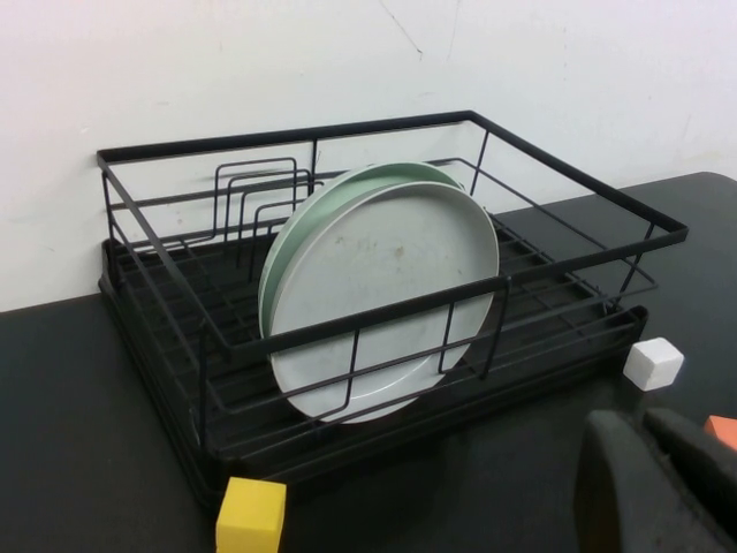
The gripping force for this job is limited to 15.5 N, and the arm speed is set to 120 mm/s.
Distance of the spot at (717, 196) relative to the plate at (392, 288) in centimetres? Roughly 67.3 cm.
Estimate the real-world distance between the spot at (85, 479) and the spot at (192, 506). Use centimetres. Roughly 7.6 cm.
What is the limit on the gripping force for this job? 15.5 N
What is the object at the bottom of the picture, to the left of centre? A yellow block
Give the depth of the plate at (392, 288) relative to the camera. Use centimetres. Roughly 50.9 cm.
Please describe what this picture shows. A black wire dish rack holding a pale green plate and a whitish plate stands on a dark surface against a white wall, with a few small coloured blocks nearby.
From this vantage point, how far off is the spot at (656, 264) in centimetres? Roughly 79.8 cm.
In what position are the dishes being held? The dishes are standing upright on their edges.
